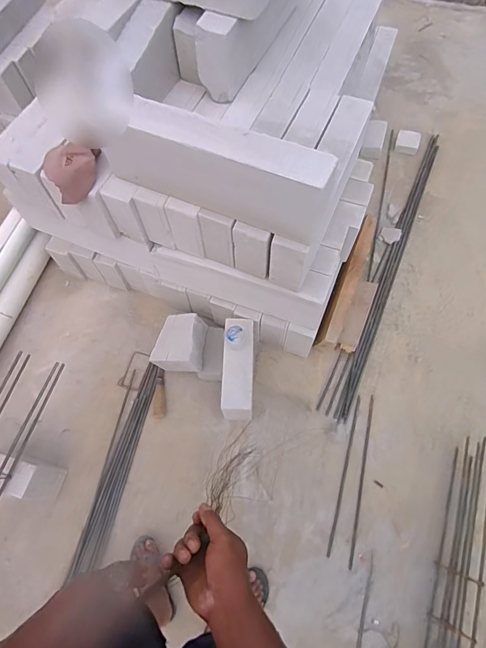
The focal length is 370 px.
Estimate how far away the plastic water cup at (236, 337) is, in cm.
129.7
